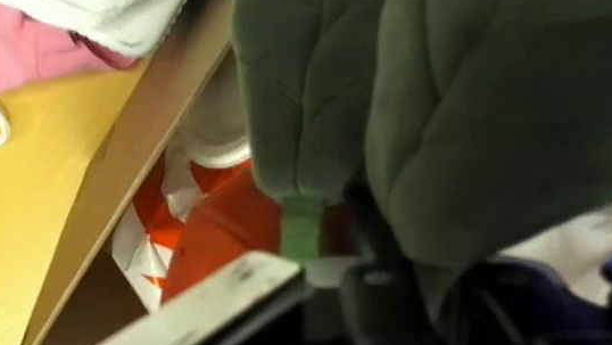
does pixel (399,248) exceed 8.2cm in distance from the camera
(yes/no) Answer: Yes
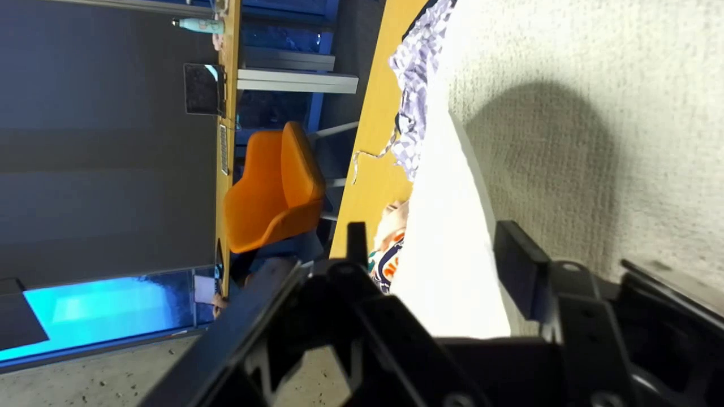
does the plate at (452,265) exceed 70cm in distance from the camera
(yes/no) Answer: No
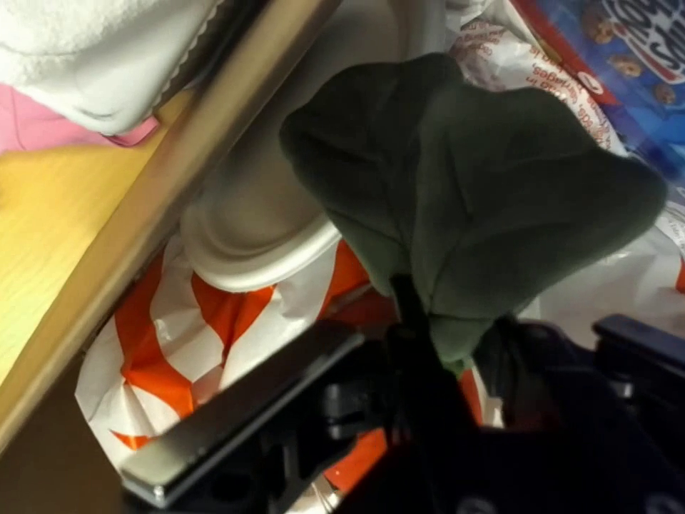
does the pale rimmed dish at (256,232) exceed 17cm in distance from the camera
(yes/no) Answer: Yes
